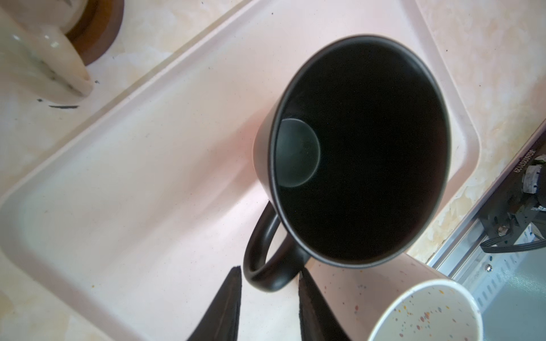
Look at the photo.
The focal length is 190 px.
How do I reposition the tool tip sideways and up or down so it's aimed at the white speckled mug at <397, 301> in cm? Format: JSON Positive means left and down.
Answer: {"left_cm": -6.6, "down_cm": 1.3}
